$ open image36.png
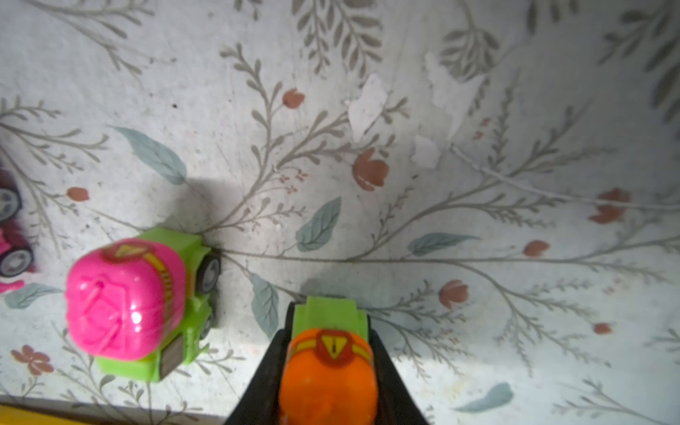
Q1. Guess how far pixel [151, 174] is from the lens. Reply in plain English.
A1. Estimated at 8.4 cm.

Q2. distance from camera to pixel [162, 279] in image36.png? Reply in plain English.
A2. It's roughly 6.7 cm from the lens.

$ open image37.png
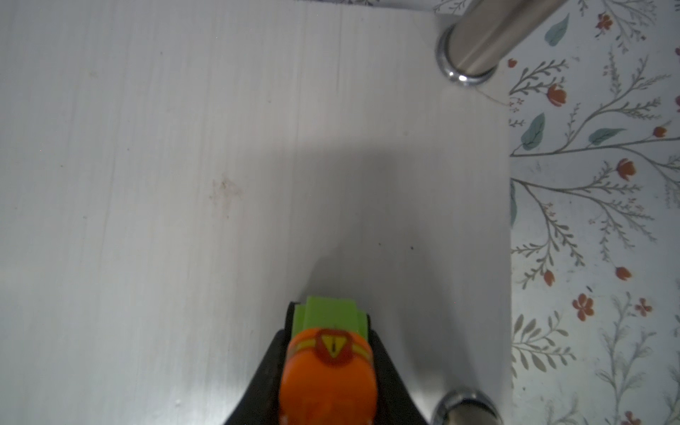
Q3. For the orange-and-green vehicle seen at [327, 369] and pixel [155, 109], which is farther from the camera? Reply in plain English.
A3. Probably pixel [155, 109].

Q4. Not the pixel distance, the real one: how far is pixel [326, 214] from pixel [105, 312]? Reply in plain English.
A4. That's roughly 9.8 cm.

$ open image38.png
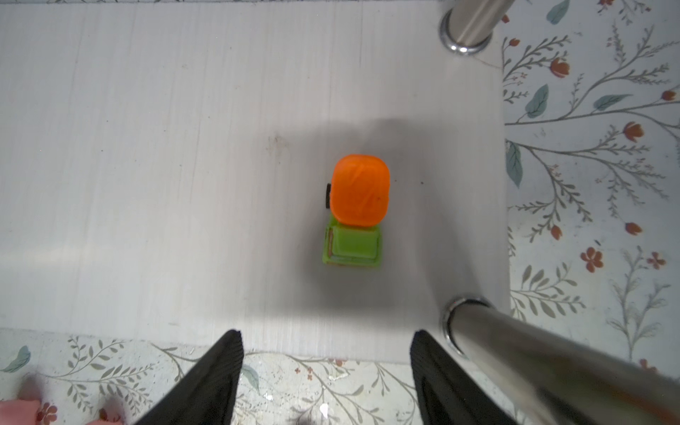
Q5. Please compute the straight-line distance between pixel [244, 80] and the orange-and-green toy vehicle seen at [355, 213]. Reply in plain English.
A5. It comes to 10.8 cm.

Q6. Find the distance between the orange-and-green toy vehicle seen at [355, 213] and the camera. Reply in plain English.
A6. Around 10.2 cm.

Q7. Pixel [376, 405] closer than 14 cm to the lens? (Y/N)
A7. N.

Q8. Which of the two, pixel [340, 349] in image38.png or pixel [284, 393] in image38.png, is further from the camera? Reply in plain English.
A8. Looks like pixel [284, 393] in image38.png.

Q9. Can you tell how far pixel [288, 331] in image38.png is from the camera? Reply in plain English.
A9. Maybe 12.9 cm.

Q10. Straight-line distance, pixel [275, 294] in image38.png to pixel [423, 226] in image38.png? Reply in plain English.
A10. About 8.8 cm apart.

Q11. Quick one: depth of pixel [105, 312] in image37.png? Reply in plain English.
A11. I'd say 9.7 cm.

